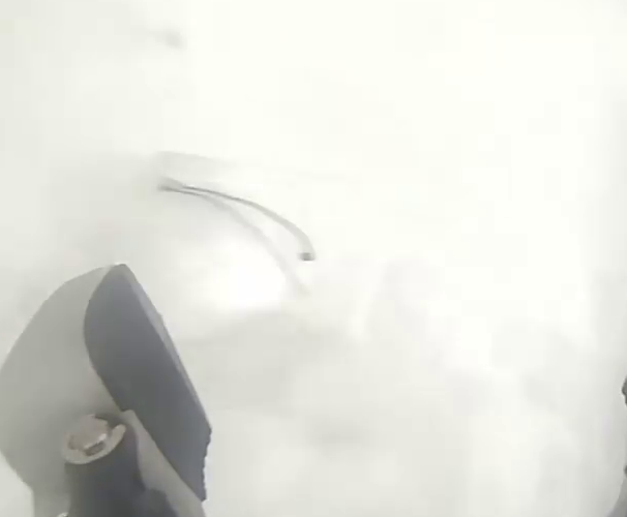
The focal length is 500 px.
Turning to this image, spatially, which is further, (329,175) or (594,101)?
(594,101)

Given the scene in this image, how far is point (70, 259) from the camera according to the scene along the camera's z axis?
242 mm

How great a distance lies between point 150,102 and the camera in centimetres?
25.6

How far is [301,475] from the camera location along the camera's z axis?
29.6 cm

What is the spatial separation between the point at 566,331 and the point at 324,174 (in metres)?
0.276

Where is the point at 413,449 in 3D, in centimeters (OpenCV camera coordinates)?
(6.9, 13.4, 33.5)

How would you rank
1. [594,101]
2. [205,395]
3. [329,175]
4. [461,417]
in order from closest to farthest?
[205,395] < [329,175] < [461,417] < [594,101]

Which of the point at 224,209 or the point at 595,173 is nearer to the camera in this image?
the point at 224,209

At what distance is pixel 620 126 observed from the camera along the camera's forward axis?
0.448m

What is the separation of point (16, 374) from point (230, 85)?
207 millimetres

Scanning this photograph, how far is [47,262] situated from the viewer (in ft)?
0.781

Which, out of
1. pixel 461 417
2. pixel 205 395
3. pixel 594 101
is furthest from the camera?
pixel 594 101

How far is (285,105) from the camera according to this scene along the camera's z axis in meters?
0.288

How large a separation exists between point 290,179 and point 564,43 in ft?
0.959

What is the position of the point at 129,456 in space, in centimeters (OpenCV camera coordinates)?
(-2.8, 3.1, 8.1)

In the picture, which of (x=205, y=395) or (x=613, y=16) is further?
(x=613, y=16)

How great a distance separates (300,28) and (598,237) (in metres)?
0.333

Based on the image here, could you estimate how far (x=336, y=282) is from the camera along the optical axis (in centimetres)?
30.6

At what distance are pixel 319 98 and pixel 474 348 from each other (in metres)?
0.210

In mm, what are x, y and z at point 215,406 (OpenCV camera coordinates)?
(-51, 79, 272)

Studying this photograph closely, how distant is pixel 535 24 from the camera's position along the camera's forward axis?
1.262 feet

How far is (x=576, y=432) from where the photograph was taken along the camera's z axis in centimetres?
42.7

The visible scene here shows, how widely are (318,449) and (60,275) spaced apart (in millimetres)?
168
